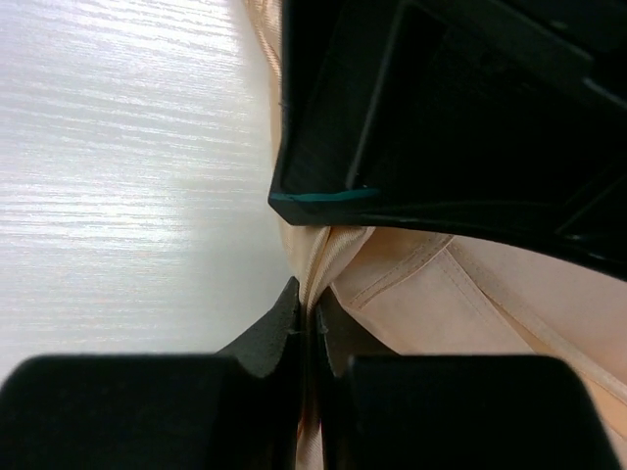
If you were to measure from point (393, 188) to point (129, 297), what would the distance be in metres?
0.11

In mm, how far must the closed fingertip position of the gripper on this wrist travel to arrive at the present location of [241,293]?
26

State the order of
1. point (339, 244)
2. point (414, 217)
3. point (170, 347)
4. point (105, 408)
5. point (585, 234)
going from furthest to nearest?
point (170, 347), point (339, 244), point (414, 217), point (585, 234), point (105, 408)

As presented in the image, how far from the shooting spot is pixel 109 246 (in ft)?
0.46

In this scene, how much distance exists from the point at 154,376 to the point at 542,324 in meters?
0.19

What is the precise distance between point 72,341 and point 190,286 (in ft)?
0.16

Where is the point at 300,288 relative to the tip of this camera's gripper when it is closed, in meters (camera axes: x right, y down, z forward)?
(-0.002, -0.003, -0.023)

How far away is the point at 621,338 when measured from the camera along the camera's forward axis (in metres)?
0.19

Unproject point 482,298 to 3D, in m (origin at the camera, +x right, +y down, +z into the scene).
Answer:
(0.076, 0.028, 0.171)

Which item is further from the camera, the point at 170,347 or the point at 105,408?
the point at 170,347

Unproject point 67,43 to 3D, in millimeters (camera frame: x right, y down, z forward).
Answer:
(-79, -62, 122)

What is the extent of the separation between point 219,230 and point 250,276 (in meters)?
0.02

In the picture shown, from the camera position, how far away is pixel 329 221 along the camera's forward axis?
0.347 feet

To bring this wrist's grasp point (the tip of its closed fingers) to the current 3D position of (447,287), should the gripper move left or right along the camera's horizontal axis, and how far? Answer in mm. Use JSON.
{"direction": "right", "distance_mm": 61}

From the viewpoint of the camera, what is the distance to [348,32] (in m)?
0.07

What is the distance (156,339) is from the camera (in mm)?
150

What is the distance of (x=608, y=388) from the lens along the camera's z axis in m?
0.19

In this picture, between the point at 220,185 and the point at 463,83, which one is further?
the point at 220,185

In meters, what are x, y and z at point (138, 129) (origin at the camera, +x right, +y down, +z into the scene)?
(-0.060, -0.037, 0.132)

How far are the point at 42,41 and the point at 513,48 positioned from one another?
0.456 ft

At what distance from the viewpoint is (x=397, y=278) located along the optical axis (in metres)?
0.16

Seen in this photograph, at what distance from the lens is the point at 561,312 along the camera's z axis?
17.9cm

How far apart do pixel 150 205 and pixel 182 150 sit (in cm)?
2.3

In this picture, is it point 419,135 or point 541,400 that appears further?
point 419,135

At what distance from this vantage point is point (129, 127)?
131 mm

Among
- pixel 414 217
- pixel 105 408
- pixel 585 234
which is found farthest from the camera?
pixel 414 217

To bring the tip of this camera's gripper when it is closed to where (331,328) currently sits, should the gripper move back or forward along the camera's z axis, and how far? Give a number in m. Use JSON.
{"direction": "back", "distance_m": 0.051}
